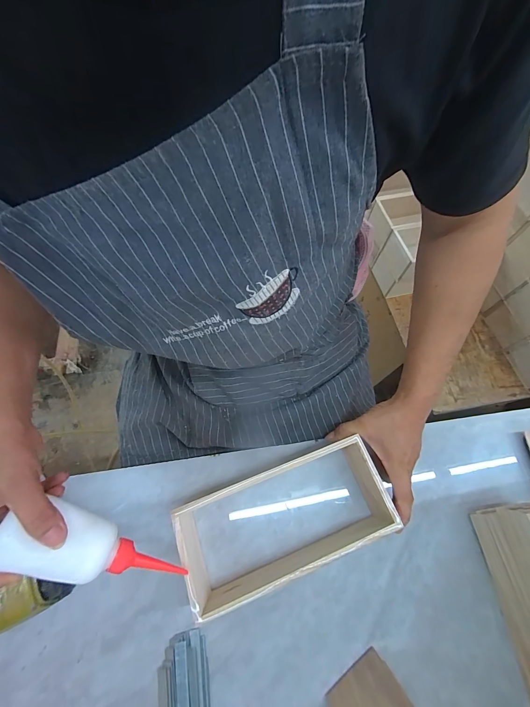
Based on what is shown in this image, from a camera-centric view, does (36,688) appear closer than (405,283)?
Yes

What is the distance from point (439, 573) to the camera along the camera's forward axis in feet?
1.259

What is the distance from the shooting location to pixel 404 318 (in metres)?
0.808

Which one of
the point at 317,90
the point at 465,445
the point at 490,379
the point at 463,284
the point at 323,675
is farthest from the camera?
the point at 490,379

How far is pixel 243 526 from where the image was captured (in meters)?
0.404

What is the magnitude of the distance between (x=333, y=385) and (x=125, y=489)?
1.104 feet

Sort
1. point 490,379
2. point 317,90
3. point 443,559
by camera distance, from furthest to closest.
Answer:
point 490,379 > point 443,559 > point 317,90

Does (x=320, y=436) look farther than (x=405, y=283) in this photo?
No

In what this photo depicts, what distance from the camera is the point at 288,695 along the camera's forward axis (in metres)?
0.333

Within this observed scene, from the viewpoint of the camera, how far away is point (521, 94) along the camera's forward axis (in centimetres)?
19.5

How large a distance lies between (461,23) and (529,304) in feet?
2.418

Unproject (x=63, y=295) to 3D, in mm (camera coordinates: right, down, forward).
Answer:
(-177, -51, 255)

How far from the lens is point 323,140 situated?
16.8 cm

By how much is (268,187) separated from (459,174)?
182 mm

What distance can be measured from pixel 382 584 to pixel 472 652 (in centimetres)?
11.7

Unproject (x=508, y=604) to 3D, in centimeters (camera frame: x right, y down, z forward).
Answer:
(29.5, 30.5, 35.2)

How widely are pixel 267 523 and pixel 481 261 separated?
411 millimetres

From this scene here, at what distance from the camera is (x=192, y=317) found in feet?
0.896

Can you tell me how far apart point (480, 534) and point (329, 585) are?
0.211 metres

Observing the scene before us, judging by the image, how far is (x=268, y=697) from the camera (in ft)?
1.087

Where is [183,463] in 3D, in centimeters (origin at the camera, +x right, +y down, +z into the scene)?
(-12.3, 16.5, 43.8)

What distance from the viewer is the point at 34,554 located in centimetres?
24.8

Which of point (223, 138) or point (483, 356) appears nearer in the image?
point (223, 138)
